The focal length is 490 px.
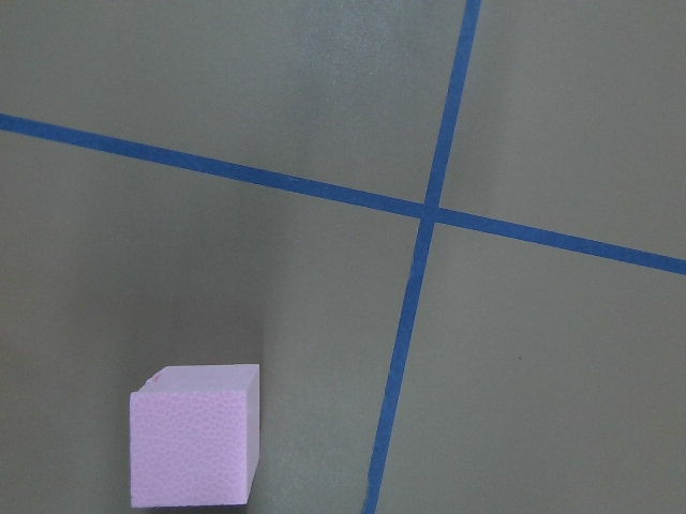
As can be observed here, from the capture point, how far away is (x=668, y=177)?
1.128ft

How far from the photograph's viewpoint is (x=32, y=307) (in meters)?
0.316

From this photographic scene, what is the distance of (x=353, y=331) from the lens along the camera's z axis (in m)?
0.330

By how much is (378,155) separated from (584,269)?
16.2 cm

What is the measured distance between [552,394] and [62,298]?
332mm

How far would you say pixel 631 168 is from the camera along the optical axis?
1.122 feet

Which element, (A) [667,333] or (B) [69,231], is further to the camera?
(A) [667,333]

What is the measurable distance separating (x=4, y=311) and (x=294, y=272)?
18.6cm

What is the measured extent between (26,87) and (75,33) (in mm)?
46

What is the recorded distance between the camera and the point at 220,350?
32.4 centimetres

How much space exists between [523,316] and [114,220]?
0.916 feet

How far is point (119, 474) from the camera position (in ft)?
1.053

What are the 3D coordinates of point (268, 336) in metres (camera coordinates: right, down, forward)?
(-0.049, 0.054, 0.326)

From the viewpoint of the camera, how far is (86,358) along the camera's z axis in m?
0.318

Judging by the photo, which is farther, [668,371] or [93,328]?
[668,371]

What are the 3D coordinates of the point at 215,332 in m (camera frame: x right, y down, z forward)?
(-0.083, 0.051, 0.324)

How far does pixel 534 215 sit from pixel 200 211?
22.4cm

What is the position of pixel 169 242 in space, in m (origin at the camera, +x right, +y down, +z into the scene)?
(-0.113, -0.008, 0.321)

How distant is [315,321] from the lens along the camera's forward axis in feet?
1.077

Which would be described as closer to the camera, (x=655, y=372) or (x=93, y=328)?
(x=93, y=328)

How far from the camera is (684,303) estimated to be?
0.346 meters
